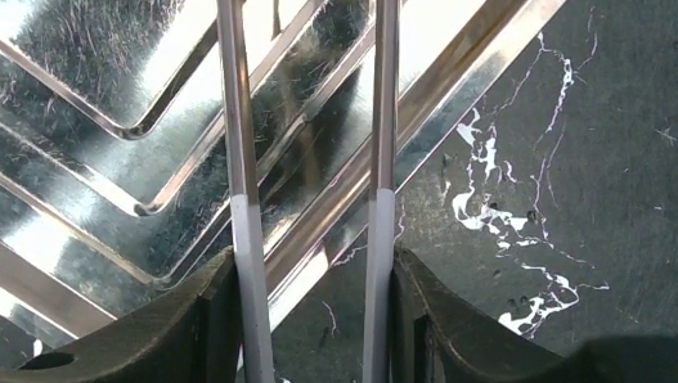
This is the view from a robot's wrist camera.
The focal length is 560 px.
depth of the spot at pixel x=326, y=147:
211 mm.
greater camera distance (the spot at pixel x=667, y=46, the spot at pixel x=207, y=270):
The spot at pixel x=667, y=46.
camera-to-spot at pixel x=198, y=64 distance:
202 mm.
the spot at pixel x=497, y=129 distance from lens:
211 mm.
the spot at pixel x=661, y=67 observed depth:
205 mm.
